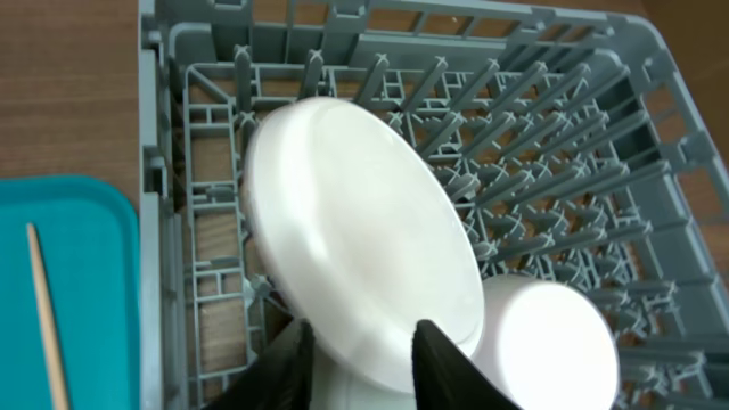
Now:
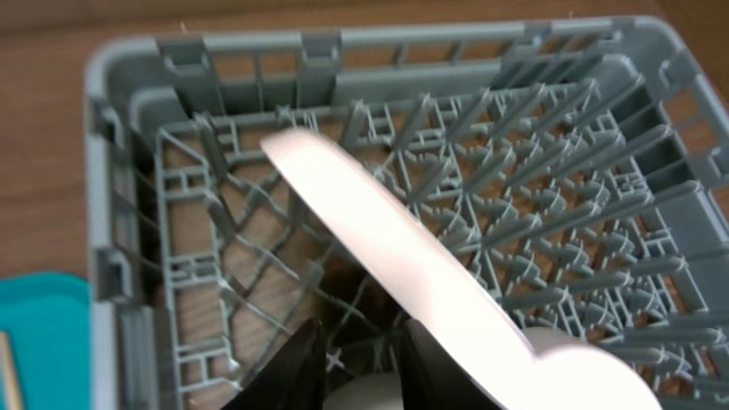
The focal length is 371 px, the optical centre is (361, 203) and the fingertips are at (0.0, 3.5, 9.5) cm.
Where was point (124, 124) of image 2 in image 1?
[165, 49]
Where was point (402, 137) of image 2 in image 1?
[411, 100]
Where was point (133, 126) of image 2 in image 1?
[171, 54]
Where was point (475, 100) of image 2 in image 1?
[482, 71]
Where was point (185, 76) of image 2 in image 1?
[222, 10]
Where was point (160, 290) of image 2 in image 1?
[183, 208]
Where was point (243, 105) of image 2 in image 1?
[267, 56]
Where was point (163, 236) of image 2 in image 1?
[187, 161]
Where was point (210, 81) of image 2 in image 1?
[245, 20]
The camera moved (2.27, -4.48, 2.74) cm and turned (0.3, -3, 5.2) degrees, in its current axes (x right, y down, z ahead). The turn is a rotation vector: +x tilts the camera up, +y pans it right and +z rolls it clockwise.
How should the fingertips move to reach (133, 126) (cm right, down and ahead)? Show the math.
Same point in image 1: (171, 54)
Lens distortion: small
Without the rotation = (171, 54) rotated by (-0.3, 3, -5.2) degrees = (183, 76)
Disparity in x = 183 - 133 = 50 px
Pixels from centre = 183 - 361 = -178 px
Depth = (focal length * move right - pixels from centre * move ahead) / disparity = (371 * 2.27 - (-178) * 2.74) / 50 = (842.17 - (-487.72)) / 50 = 1329.89 / 50 = 26.6 cm
Right of the camera ≈ -16.5 cm
Down from the camera ≈ -5.5 cm
Offset = (right, down, depth) - fingertips = (-16.5, -5.5, 26.6) - (0.0, 3.5, 9.5) = (-16.5, -9.0, 17.1) cm
Between the fingers? no
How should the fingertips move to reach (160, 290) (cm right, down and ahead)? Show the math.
Same point in image 1: (183, 208)
Lens distortion: small
Without the rotation = (183, 208) rotated by (-0.3, 3, -5.2) degrees = (208, 225)
Disparity in y = 225 - 290 = -65 px
Pixels from centre = 225 - 203 = 22 px
Depth = (focal length * move down - pixels from centre * move ahead) / disparity = (371 * (-4.48) - 22 * 2.74) / (-65) = (-1662.08 - 60.28) / (-65) = -1722.36 / (-65) = 26.5 cm
Right of the camera ≈ -14.5 cm
Down from the camera ≈ 6.3 cm
Offset = (right, down, depth) - fingertips = (-14.5, 6.3, 26.5) - (0.0, 3.5, 9.5) = (-14.5, 2.8, 17.0) cm
Between the fingers? no
